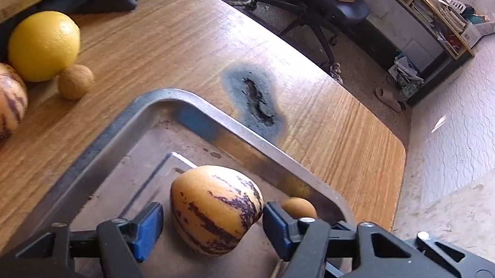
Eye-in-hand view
Query: How wide is the striped melon near x=215, y=203, so I know how far to open the claw in cm? A rough figure will do. Just the number.
Result: 5
Query: How far does the metal tray lie from the point of view of this shot in cm? A rough figure will do. Just the number.
Result: 20
Query: Depth check: which is nearer the camera, the striped melon near x=215, y=203 or the small brown fruit near x=76, y=81?
Result: striped melon
